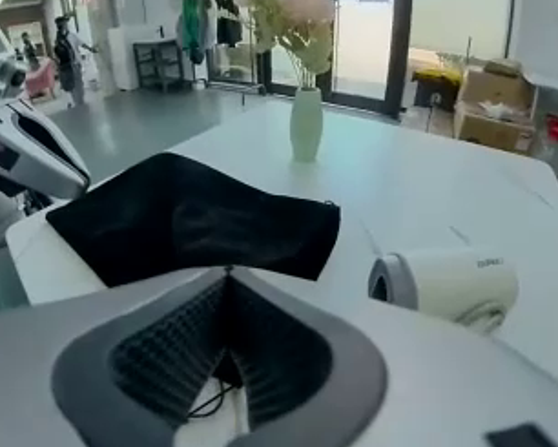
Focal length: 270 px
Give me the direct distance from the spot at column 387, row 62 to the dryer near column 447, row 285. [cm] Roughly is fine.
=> 287 cm
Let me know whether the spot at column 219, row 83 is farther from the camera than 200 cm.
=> yep
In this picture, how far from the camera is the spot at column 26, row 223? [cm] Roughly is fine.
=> 31 cm
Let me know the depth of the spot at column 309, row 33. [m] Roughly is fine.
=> 0.34 m
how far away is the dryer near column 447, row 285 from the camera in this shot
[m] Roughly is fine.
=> 0.21 m
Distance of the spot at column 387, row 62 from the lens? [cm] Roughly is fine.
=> 239 cm
